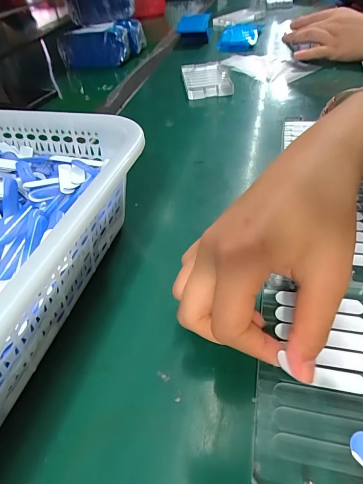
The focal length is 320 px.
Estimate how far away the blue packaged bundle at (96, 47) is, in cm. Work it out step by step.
Endpoints: (59, 54), (146, 39)
Actual span: about 18.4 cm
Span in the image = sqrt((146 - 59)^2 + (54 - 39)^2) = 88 px
Distance from the camera = focal length * actual span / span in the image = 320 * 18.4 / 88 = 66.9 cm
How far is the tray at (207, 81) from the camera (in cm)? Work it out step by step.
Endpoints: (184, 83), (230, 78)
Actual span: about 7.5 cm
Span in the image = sqrt((230 - 184)^2 + (83 - 78)^2) = 46 px
Distance from the camera = focal length * actual span / span in the image = 320 * 7.5 / 46 = 52.2 cm
